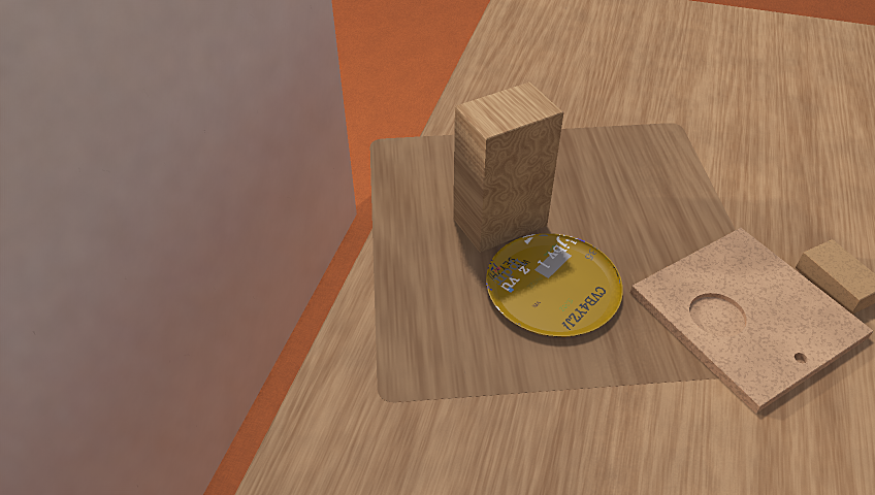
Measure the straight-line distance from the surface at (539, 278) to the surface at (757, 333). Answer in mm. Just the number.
204

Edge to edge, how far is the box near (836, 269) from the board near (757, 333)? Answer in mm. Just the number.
7

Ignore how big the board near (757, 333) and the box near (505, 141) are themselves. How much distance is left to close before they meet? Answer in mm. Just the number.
116

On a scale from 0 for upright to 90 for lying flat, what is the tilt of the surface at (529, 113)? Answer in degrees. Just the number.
90

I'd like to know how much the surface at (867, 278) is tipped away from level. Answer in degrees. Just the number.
0

